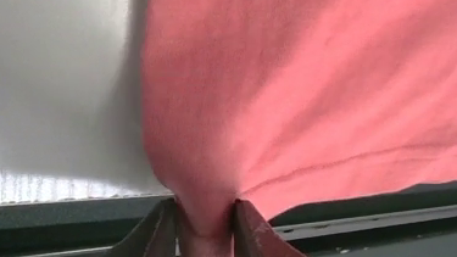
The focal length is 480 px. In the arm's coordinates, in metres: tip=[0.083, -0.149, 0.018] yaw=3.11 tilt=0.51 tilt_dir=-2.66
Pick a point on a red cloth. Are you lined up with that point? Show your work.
Red cloth: at (364, 14)
Where the gripper would land: (197, 209)
Error right in the picture ≈ 0.061 m
Error up in the picture ≈ 0.050 m
Picture right, in the arm's axes = (cos(yaw), sin(yaw)) = (cos(3.11), sin(3.11)) = (-1.000, 0.032)
Picture up, in the arm's axes = (-sin(yaw), cos(yaw)) = (-0.032, -1.000)
Move = error right × picture right + error up × picture up = 0.061 × (-1.000, 0.032) + 0.050 × (-0.032, -1.000) = (-0.063, -0.048) m
New position = tip + move = (0.083, -0.149) + (-0.063, -0.048) = (0.020, -0.197) m
Distance to move = √((-0.063)² + (-0.048)²) = 0.079 m
Lined up (within 0.02 m)? 0.079 ≥ 0.02, so no
